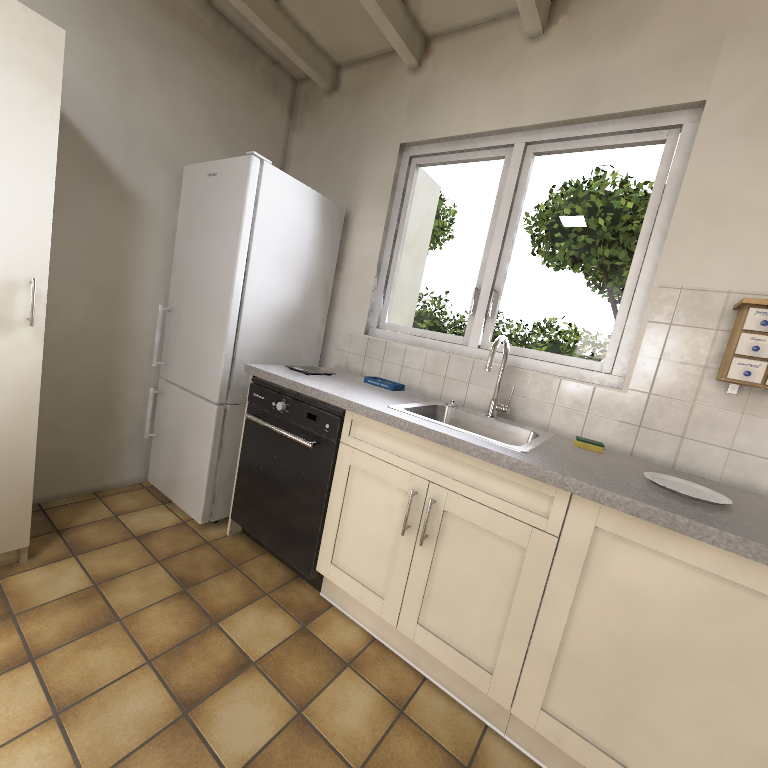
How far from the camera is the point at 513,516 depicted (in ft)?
3.62

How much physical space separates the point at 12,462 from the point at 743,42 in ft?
9.72

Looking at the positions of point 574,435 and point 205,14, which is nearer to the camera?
point 574,435

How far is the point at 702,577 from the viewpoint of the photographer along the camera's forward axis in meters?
0.87

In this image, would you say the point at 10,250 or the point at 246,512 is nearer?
the point at 10,250

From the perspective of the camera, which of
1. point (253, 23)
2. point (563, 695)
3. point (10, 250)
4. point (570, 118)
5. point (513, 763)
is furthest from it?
point (253, 23)

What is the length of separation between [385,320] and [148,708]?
5.975 ft

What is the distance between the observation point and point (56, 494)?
1927 mm

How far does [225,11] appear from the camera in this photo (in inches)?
78.45

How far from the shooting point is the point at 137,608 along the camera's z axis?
138.4 centimetres

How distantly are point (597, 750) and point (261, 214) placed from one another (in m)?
2.25

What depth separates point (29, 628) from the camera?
1227mm

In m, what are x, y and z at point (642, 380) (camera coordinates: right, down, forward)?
(0.980, -0.013, 1.400)

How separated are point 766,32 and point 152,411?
312.0 cm

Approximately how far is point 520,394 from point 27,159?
199.9cm

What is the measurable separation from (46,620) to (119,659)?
327 mm

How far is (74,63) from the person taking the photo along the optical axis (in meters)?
1.60

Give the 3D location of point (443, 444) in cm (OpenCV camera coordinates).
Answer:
(19.1, 19.4, 118.7)

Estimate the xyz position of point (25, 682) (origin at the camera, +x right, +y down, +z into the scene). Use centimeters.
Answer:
(-103.6, 86.3, 106.8)

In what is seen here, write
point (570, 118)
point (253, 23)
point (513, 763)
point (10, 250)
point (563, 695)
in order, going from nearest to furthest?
point (563, 695), point (513, 763), point (10, 250), point (570, 118), point (253, 23)

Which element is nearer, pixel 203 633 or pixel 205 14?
pixel 203 633

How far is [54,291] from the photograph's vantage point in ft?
5.67

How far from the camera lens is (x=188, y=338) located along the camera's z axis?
1.95 metres
